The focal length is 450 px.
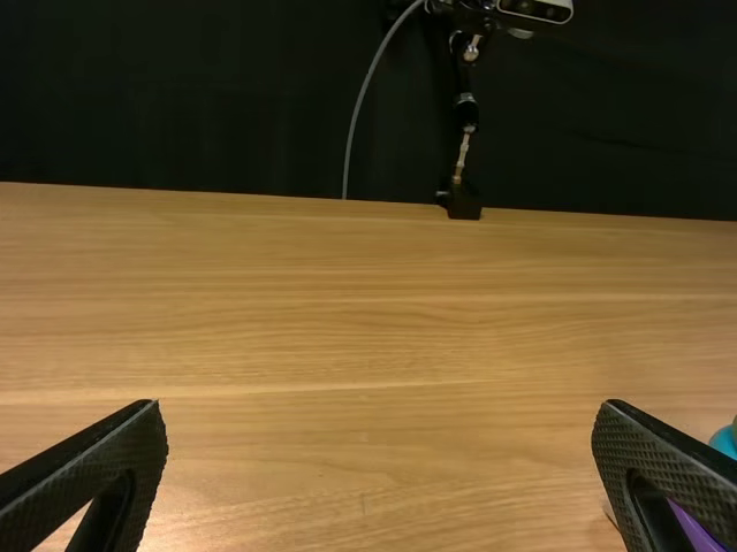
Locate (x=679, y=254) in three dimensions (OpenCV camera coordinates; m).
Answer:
(0.426, -0.027, 0.617)

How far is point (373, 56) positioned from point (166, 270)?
1.275ft

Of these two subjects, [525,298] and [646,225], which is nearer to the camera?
[525,298]

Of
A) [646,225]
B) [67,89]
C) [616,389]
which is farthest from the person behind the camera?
[646,225]

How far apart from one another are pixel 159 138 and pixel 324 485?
0.529 meters

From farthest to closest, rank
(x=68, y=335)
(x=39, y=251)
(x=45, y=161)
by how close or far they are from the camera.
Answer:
(x=45, y=161) > (x=39, y=251) > (x=68, y=335)

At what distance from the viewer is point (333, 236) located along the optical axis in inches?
20.44

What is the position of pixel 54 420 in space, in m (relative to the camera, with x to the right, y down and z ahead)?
(-0.188, 0.087, 0.263)

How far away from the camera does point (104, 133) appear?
23.15 inches

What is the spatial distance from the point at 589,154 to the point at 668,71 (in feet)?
0.528

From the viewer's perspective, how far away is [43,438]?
252 mm

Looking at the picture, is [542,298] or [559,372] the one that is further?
[542,298]

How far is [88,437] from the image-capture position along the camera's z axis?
6.9cm

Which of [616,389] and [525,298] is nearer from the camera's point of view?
[616,389]

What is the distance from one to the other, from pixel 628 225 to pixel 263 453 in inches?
25.63

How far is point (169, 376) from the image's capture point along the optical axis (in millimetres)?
305

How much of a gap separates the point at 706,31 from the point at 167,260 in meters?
0.811

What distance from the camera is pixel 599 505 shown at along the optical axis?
26.3cm

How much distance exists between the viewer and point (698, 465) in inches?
2.41

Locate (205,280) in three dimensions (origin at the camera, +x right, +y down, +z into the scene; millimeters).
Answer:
(-152, 6, 410)

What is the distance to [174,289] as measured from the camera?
39.1cm

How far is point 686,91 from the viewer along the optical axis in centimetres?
70.6

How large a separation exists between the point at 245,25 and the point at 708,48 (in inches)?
26.76
